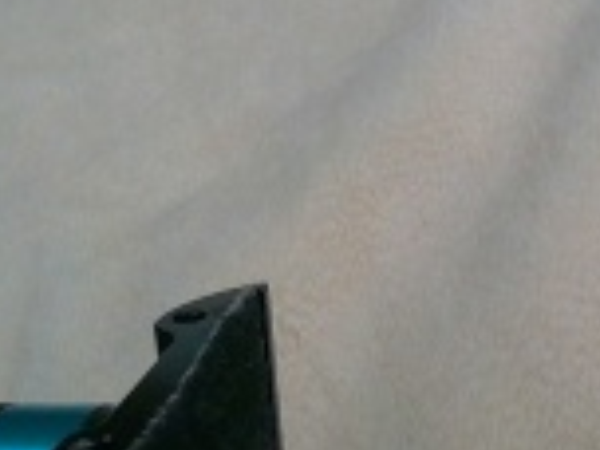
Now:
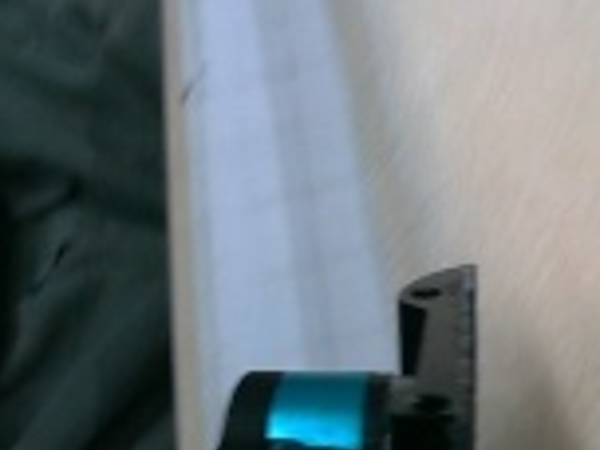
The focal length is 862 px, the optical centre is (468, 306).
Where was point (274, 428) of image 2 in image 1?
on the gripper
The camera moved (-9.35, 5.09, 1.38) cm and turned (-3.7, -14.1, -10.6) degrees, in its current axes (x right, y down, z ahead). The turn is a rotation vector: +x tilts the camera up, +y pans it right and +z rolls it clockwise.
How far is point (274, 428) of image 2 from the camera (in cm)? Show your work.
In image 1: it moves with the camera, so can't triangulate
Depth by eye ≈ 8.1 cm
